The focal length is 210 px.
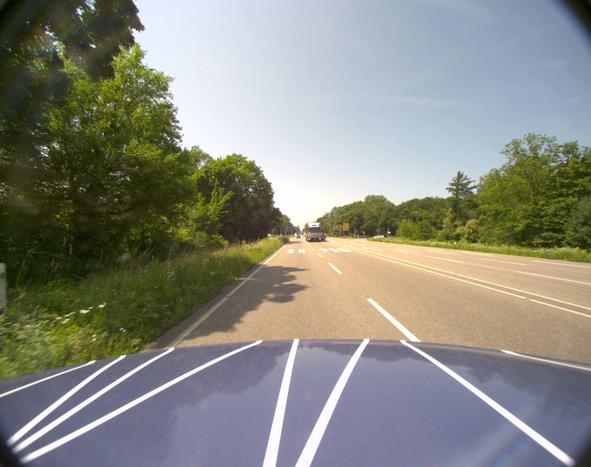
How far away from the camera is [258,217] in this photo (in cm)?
3303

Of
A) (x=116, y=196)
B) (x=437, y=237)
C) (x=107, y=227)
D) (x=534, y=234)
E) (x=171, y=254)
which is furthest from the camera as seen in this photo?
(x=437, y=237)

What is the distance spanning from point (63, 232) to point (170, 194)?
5.88 meters

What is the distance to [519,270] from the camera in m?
10.4

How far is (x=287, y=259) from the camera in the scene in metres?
13.7

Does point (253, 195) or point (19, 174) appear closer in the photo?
point (19, 174)

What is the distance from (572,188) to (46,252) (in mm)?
48637

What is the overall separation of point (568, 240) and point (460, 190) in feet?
158

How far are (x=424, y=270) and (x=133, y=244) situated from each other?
2182 centimetres

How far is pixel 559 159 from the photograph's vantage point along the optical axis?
25.8 meters

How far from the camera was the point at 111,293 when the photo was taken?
4.31m

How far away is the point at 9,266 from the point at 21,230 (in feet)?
5.67

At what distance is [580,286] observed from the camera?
7.14 metres

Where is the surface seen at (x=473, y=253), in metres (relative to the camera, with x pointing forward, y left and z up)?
(21.16, -18.08, -1.84)

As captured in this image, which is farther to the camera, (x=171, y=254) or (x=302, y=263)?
(x=171, y=254)

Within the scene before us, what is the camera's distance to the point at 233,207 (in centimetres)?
3187

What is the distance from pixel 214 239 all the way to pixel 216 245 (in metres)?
0.99

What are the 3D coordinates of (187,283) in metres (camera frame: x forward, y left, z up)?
(5.48, 2.88, -1.26)

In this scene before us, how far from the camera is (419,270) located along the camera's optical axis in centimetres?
932

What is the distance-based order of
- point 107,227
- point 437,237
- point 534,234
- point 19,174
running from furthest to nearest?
point 437,237 > point 534,234 > point 107,227 > point 19,174

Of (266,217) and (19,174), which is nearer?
(19,174)

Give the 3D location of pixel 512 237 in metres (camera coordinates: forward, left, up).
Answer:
(30.38, -31.54, -0.18)

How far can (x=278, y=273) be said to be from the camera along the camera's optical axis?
8821 millimetres
